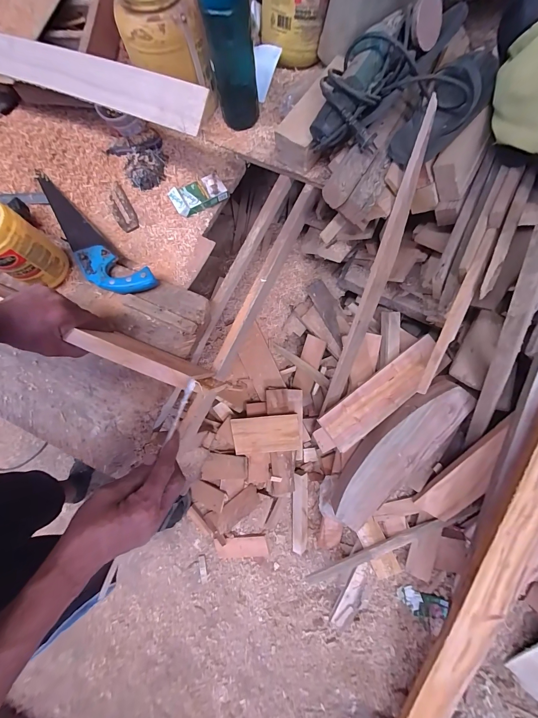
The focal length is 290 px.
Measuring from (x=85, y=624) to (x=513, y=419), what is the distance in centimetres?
154.0

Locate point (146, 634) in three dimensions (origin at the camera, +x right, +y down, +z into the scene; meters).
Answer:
(-0.444, 0.996, 1.061)

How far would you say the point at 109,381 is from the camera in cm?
54.2

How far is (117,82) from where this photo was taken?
0.499m

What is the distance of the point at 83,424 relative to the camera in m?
0.529

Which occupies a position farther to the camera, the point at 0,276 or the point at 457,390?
the point at 457,390

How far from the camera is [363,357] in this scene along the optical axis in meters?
0.876

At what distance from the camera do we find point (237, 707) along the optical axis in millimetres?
988

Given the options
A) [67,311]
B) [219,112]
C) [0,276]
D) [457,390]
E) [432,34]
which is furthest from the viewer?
[457,390]

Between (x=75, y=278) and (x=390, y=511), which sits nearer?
(x=75, y=278)

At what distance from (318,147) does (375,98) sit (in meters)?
0.127

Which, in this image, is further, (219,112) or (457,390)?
(457,390)

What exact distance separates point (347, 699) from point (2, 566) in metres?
1.172

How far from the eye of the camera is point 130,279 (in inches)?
21.92

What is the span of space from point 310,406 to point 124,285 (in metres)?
0.732

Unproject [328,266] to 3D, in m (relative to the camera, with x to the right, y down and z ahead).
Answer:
(0.203, -0.317, 1.001)

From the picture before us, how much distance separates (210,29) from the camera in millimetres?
508

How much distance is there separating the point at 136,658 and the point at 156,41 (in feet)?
5.655

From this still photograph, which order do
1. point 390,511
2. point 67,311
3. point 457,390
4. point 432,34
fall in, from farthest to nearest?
point 390,511, point 457,390, point 432,34, point 67,311

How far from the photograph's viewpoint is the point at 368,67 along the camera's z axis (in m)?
0.532

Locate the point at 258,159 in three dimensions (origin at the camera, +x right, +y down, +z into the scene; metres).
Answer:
(-0.025, -0.460, 0.676)

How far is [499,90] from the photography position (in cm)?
52.2

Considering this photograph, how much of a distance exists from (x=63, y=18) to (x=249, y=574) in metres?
1.631
